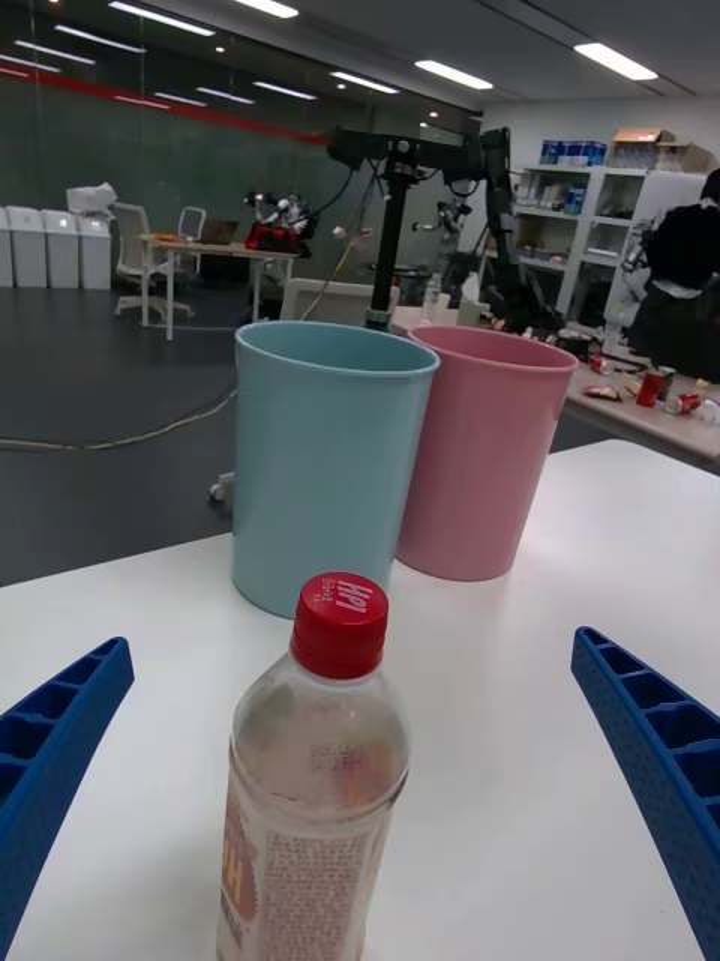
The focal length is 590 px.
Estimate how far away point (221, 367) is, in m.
4.414
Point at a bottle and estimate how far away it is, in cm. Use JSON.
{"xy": [312, 781], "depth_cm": 19.1}
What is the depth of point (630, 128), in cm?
662.9
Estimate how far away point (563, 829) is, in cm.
34.9
